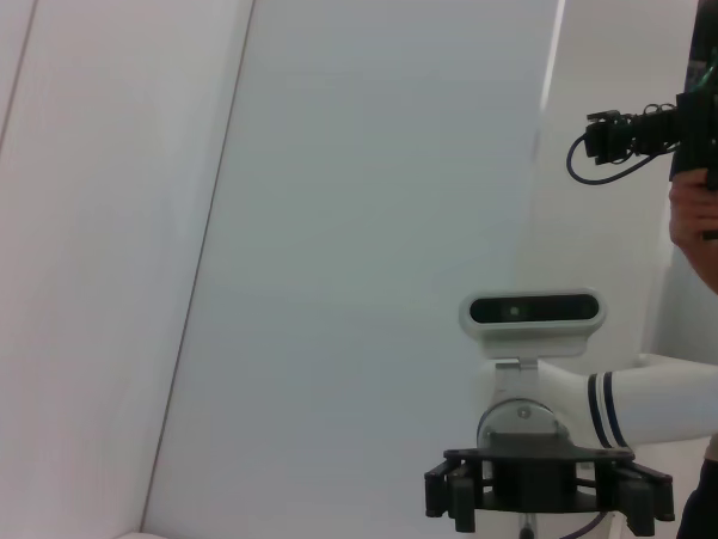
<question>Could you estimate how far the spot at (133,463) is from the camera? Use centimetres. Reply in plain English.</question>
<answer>The spot at (133,463) appears at a camera distance of 84.8 cm.</answer>
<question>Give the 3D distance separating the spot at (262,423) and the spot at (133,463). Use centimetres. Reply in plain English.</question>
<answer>Measured in 3D, the distance from the spot at (262,423) to the spot at (133,463) is 15.3 cm.</answer>
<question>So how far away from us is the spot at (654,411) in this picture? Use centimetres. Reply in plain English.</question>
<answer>From where the picture was taken, the spot at (654,411) is about 53.3 cm away.</answer>
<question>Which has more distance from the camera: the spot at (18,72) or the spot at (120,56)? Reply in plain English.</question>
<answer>Comparing how far the spot at (120,56) and the spot at (18,72) are from the camera, the farther is the spot at (120,56).</answer>
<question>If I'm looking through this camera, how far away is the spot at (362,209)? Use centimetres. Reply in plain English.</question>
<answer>The spot at (362,209) sits 90.2 cm from the camera.</answer>
